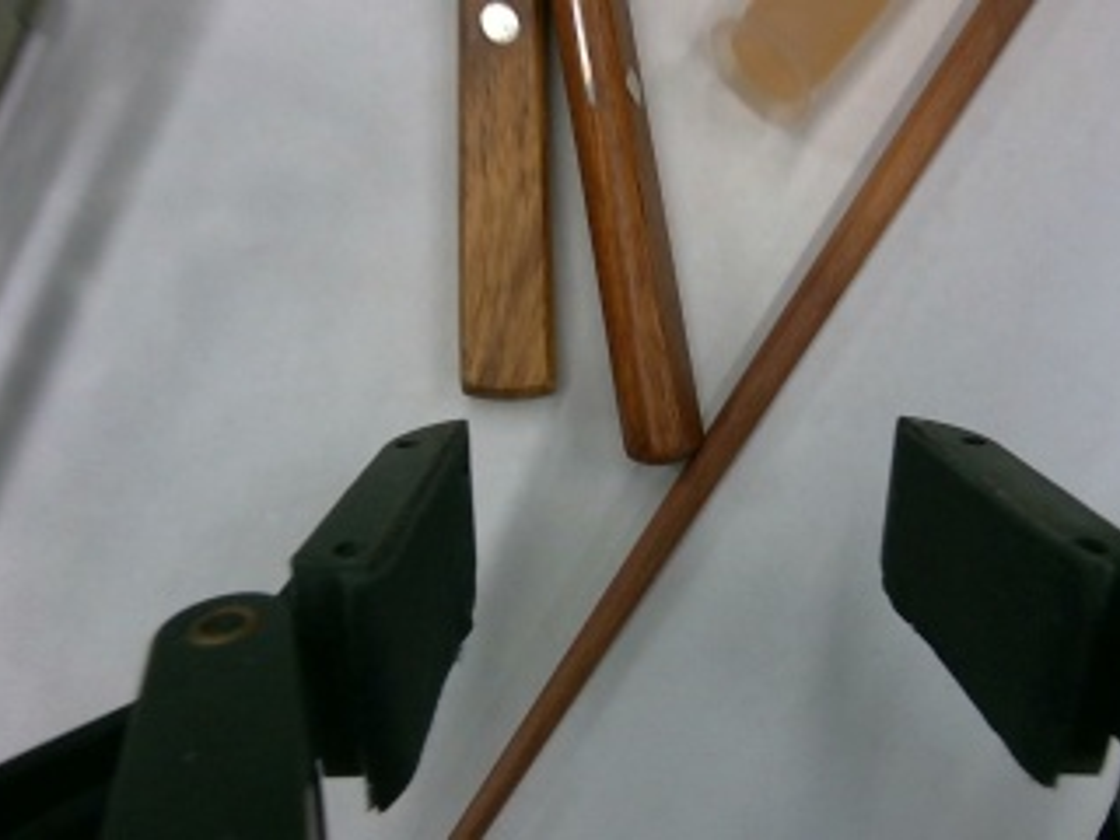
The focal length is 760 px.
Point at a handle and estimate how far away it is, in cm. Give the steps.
Position in the image: (649, 358)
Endpoints: (593, 234), (662, 223)
Size in pixels = √((662 - 593)² + (234 - 223)²) = 70 px
Actual size ≈ 1.2 cm
Depth = focal length · actual size / size in pixels = 760 · 1.2 / 70 = 13.0 cm
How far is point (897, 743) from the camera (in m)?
0.140
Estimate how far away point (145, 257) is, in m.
0.133
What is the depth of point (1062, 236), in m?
0.141
